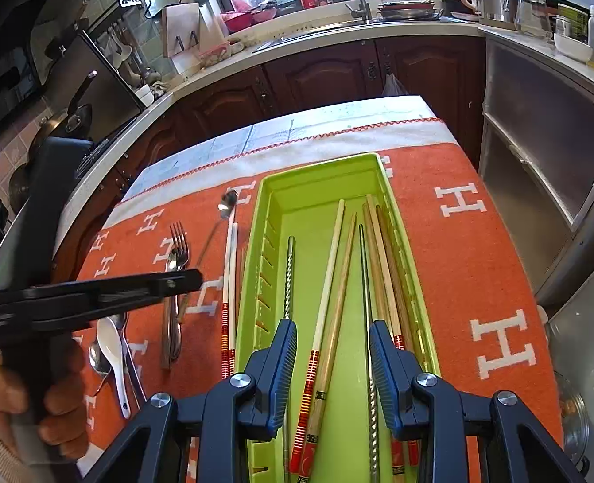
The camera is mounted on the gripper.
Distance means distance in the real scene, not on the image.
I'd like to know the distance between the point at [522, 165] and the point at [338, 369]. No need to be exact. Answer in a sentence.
That's roughly 76 cm.
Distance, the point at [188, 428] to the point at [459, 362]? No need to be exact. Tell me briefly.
Close to 17 cm.
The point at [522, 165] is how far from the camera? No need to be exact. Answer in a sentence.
The camera is 54 cm from the point at [522, 165].
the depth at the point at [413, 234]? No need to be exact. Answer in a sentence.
It's 23 cm away.
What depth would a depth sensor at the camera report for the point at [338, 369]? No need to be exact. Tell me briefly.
About 17 cm from the camera.
